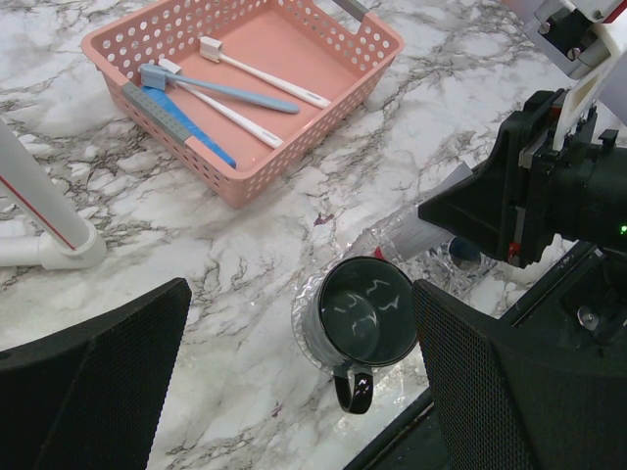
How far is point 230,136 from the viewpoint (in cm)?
44.3

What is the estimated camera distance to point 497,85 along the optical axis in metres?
0.613

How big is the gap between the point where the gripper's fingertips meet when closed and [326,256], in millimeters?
272

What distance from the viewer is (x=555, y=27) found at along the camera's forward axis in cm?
18.3

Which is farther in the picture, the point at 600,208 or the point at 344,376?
the point at 344,376

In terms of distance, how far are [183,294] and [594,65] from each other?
8.49 inches

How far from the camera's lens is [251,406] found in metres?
0.344

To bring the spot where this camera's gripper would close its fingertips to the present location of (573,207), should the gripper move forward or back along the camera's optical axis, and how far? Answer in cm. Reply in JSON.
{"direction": "forward", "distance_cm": 6.5}

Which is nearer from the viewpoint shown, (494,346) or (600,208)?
(494,346)

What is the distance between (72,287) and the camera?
34.5 centimetres

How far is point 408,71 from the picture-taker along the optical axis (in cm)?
57.1

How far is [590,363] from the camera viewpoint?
0.223 feet

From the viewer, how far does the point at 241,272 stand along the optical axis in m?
0.390

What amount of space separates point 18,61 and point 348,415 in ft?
1.690

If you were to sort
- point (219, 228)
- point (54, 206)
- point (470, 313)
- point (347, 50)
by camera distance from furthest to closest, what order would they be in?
point (347, 50) → point (219, 228) → point (54, 206) → point (470, 313)

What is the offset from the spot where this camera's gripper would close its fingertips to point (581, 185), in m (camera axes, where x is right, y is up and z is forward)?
(0.153, 0.049, 0.061)

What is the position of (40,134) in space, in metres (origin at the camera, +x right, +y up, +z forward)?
(-0.287, 0.109, 0.394)

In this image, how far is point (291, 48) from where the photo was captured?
1.714 feet

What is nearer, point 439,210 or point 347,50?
point 439,210

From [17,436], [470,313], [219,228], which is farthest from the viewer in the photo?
[219,228]

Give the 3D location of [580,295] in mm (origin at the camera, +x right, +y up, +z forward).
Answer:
(330, -69, 475)

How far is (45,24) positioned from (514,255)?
1.825ft

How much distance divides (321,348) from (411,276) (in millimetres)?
162

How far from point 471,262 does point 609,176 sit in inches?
10.33

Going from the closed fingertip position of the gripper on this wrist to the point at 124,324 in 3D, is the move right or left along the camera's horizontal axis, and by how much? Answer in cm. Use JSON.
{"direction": "left", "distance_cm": 4.4}

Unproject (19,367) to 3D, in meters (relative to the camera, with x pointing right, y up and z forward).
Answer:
(-0.052, -0.023, 0.067)

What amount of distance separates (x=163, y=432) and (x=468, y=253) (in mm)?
364
